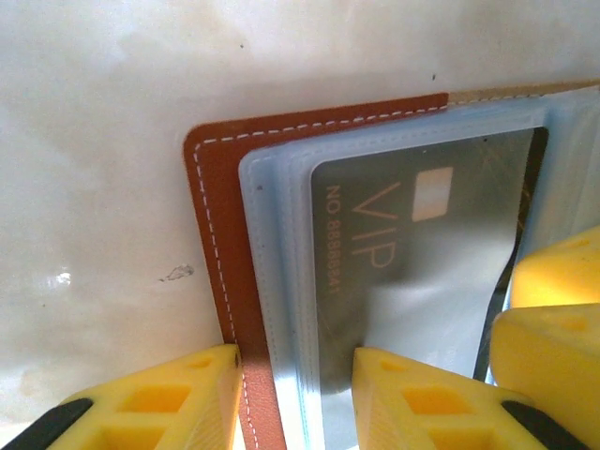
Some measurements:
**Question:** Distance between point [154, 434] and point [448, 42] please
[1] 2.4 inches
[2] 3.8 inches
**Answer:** [2] 3.8 inches

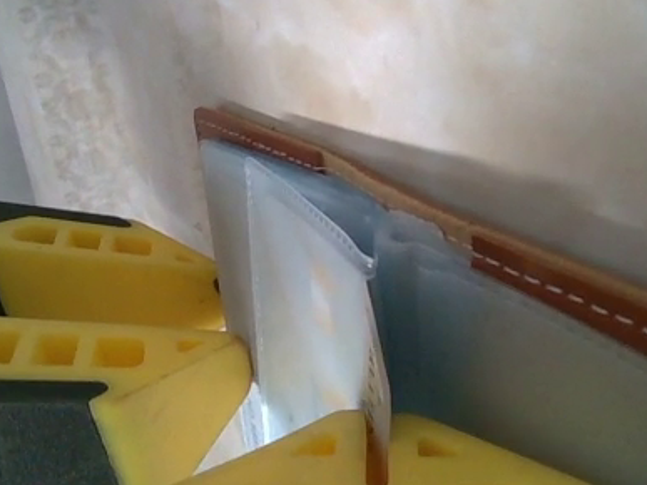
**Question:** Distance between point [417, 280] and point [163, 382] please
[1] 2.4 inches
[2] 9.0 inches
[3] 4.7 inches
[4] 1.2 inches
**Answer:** [1] 2.4 inches

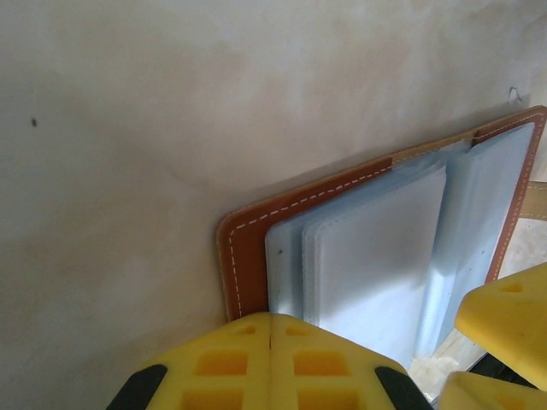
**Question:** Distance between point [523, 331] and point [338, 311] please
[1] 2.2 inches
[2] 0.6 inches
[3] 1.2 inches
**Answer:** [1] 2.2 inches

